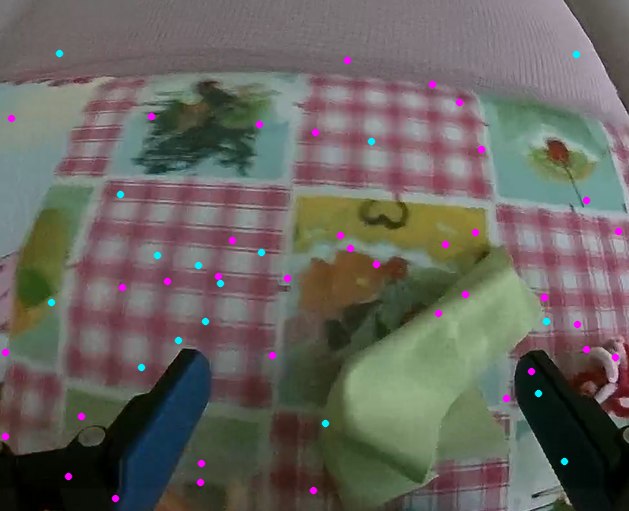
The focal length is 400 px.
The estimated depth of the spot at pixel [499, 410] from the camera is 18.2 centimetres.
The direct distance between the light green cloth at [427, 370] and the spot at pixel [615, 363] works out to 11.0 centimetres.
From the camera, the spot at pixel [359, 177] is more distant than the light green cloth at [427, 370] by 5.9 centimetres.
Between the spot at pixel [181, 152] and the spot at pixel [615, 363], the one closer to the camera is the spot at pixel [615, 363].
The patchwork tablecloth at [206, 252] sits 21.3 centimetres from the camera.
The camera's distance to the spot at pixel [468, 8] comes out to 32.0 centimetres.
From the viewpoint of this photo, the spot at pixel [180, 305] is 20.1 centimetres away.
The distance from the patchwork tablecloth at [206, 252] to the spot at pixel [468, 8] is 33.8 centimetres.
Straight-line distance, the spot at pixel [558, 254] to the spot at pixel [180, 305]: 22.3 centimetres.
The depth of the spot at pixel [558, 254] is 21.4 centimetres.
